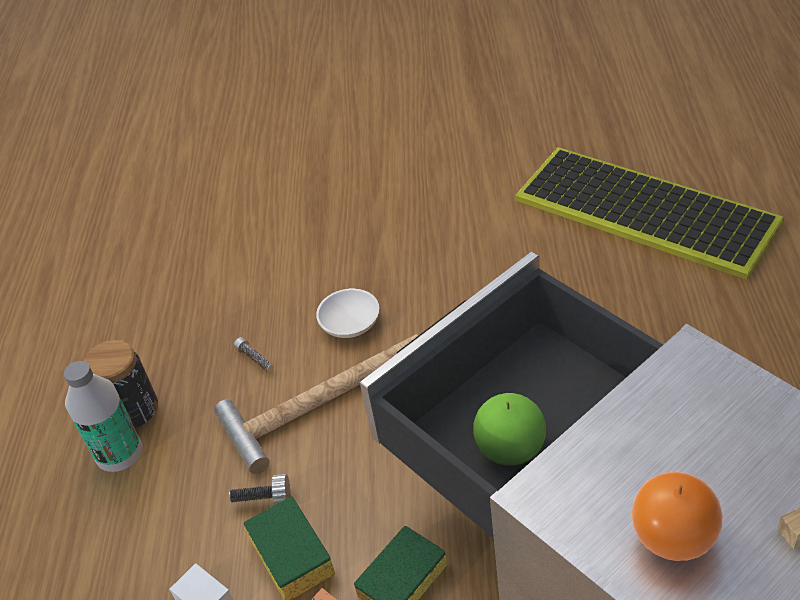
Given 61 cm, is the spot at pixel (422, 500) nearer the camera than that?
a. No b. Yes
a
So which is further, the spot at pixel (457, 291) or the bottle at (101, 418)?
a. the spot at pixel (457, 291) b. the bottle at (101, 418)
a
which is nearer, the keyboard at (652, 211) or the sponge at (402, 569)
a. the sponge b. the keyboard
a
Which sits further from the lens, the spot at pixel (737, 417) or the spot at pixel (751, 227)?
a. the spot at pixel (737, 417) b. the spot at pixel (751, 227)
b
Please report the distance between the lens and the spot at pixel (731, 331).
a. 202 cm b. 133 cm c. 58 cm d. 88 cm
b
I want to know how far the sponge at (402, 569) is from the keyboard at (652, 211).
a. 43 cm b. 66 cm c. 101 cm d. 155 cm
b
